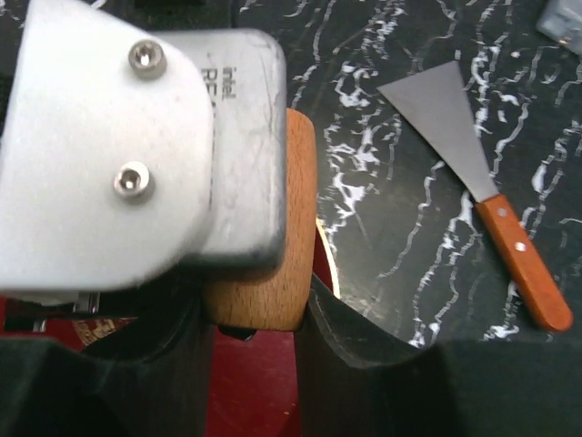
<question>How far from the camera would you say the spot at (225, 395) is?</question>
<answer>4.9 centimeters.</answer>
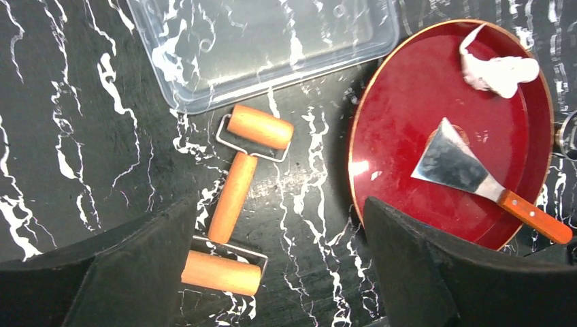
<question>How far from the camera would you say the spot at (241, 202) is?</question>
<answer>28.7 centimeters.</answer>
